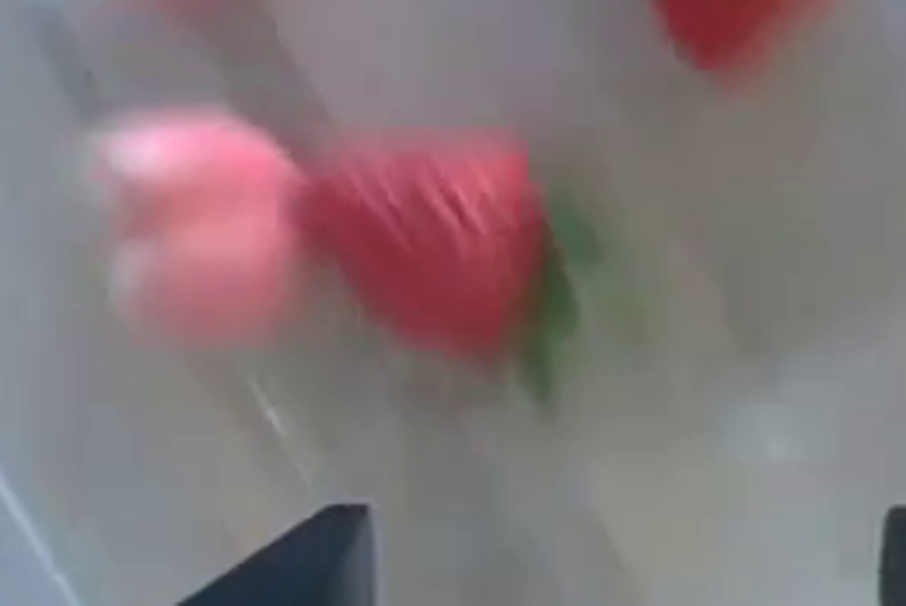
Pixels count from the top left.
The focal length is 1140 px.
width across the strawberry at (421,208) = 3.7cm
